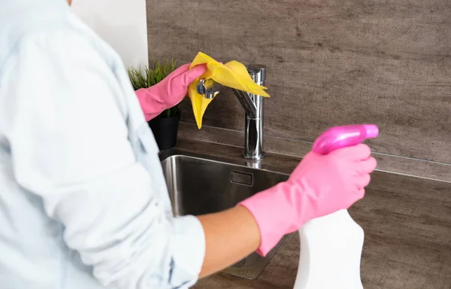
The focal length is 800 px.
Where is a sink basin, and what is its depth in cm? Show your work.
Position in the image: (216, 193)
Edge pixels: (175, 150), (274, 253)
Size in the image = √((274 − 175)² + (253 − 150)²) = 143 px
Physical size ≈ 33.2 cm
Distance = focal length × physical size ÷ size in the image = 800 × 33.2 ÷ 143 = 185.7 cm
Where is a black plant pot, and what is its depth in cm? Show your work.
Position in the image: (165, 131)
Edge pixels: (163, 150), (167, 117)
Size in the image = √((167 − 163)² + (150 − 117)²) = 33 px
Physical size ≈ 7.7 cm
Distance = focal length × physical size ÷ size in the image = 800 × 7.7 ÷ 33 = 186.7 cm
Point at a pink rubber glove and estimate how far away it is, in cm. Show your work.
Position in the image: (311, 193)
Edge pixels: (258, 226), (370, 155)
Size in the image = √((370 − 258)² + (226 − 155)²) = 133 px
Physical size ≈ 20.0 cm
Distance = focal length × physical size ÷ size in the image = 800 × 20.0 ÷ 133 = 120.3 cm
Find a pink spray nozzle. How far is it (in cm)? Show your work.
Position in the image: (343, 137)
Edge pixels: (313, 146), (377, 128)
Size in the image = √((377 − 313)² + (146 − 128)²) = 66 px
Physical size ≈ 10.4 cm
Distance = focal length × physical size ÷ size in the image = 800 × 10.4 ÷ 66 = 126.1 cm
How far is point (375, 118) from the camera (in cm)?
174.1
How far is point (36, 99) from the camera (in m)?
1.010
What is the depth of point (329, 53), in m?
1.743
